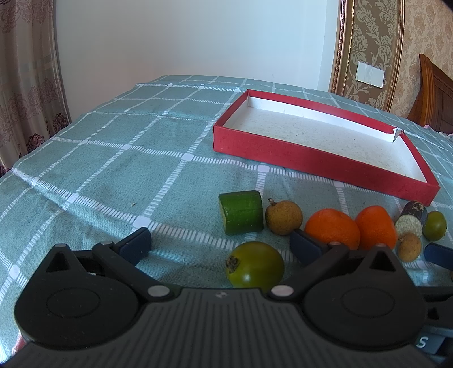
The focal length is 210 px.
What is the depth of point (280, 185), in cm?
20.6
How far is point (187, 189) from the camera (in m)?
0.197
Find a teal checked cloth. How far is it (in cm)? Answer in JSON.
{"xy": [113, 158], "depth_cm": 23.4}
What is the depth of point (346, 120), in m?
0.325
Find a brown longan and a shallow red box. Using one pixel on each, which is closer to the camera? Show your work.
Brown longan: pixel (283, 217), depth ~ 14.5 cm
Shallow red box: pixel (311, 158), depth ~ 20.7 cm
Depths: 14.5 < 20.7
Answer: brown longan
